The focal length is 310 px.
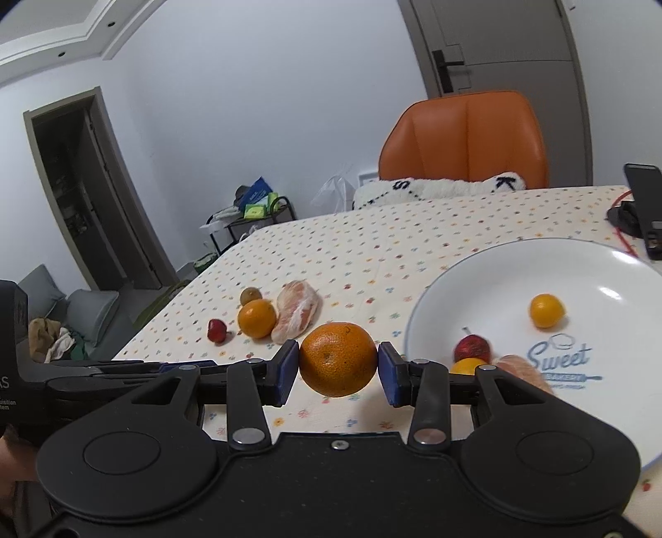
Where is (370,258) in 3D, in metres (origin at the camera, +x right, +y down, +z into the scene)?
(0.036, -0.018, 0.368)

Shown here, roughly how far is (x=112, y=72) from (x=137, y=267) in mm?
1994

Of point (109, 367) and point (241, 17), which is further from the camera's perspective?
point (241, 17)

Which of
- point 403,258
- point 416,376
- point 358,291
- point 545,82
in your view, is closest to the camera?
point 416,376

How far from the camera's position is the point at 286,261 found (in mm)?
436

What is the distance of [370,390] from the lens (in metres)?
0.202

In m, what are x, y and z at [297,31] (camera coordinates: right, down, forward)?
(-0.247, -1.379, 1.348)

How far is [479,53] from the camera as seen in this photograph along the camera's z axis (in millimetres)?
1137

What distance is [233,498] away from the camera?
3.9 centimetres

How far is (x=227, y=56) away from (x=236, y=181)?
35.70 inches

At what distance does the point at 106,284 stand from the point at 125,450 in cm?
407.2

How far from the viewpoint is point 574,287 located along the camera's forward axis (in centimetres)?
19.4

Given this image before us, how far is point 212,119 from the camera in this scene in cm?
182.2

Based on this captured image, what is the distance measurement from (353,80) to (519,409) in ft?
5.771

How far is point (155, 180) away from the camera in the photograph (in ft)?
7.521

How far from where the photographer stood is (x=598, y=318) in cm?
16.6

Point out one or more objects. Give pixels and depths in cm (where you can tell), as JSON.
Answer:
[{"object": "plate", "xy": [621, 289]}, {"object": "orange chair", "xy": [463, 140], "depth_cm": 70.9}]

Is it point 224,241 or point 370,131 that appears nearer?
point 370,131
